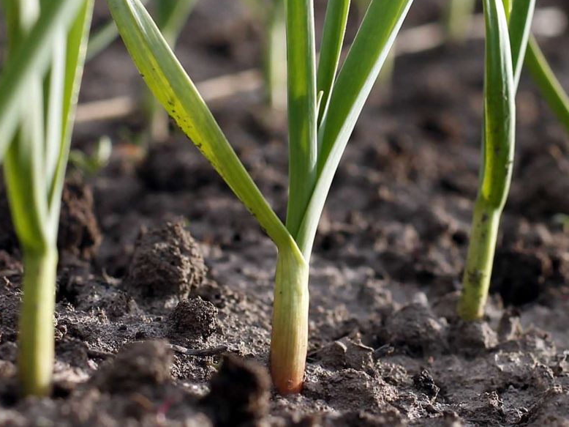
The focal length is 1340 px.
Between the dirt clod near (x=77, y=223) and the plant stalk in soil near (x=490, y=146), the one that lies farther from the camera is the dirt clod.
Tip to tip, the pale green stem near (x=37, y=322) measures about 4.6 cm.
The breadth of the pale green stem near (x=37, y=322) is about 1.0 cm.
